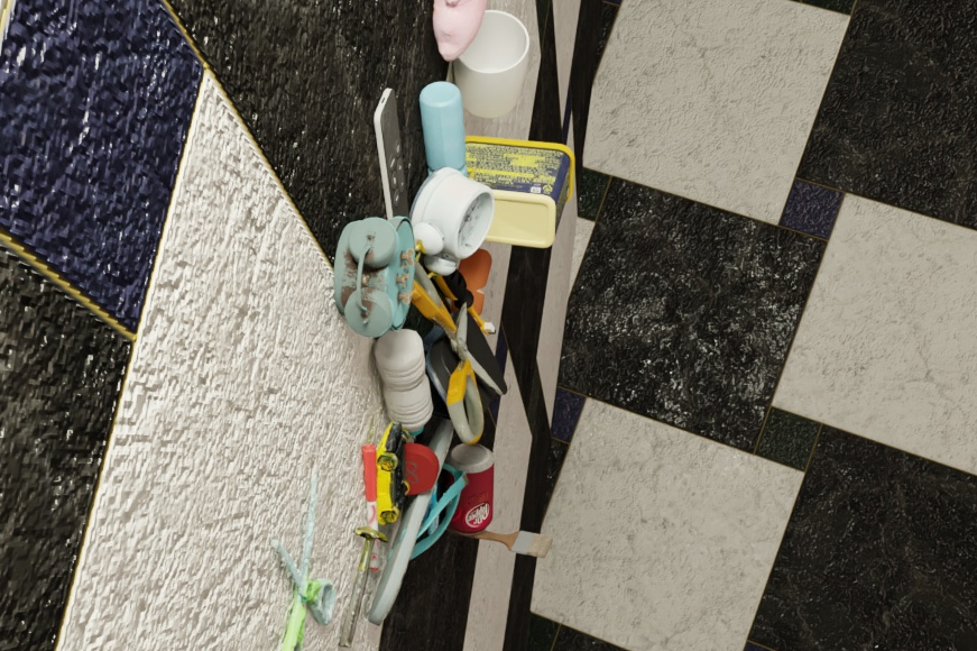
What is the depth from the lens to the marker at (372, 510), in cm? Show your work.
Edges: (368, 443), (372, 570)
Physical size across the line of sight ≈ 11.7 cm
Apparent size = √((372 - 368)² + (570 - 443)²) = 127 px
Focal length ≈ 1030 px
Distance from the camera = focal length × physical size / apparent size = 1030 × 11.7 / 127 = 94.9 cm
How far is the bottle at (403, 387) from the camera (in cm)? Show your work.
Edges: (394, 330), (413, 433)
Physical size across the line of sight ≈ 9.7 cm
Apparent size = √((413 - 394)² + (433 - 330)²) = 105 px
Distance from the camera = focal length × physical size / apparent size = 1030 × 9.7 / 105 = 95.2 cm
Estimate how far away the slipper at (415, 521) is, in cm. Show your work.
Edges: (450, 422), (373, 624)
Physical size across the line of sight ≈ 22.3 cm
Apparent size = √((450 - 373)² + (624 - 422)²) = 216 px
Distance from the camera = focal length × physical size / apparent size = 1030 × 22.3 / 216 = 106.3 cm
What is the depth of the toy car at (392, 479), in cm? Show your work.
Edges: (390, 422), (390, 524)
Physical size across the line of sight ≈ 9.5 cm
Apparent size = 524 - 422 = 102 px
Distance from the camera = focal length × physical size / apparent size = 1030 × 9.5 / 102 = 95.9 cm
